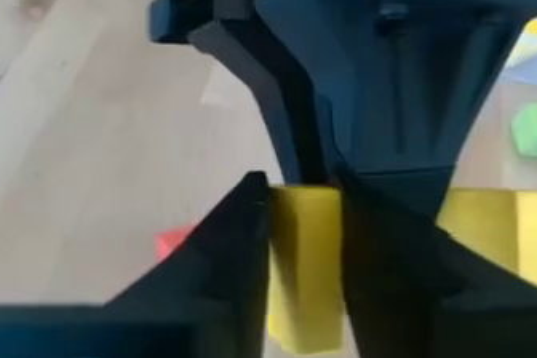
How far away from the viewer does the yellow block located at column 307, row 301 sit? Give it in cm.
Its depth is about 10 centimetres.
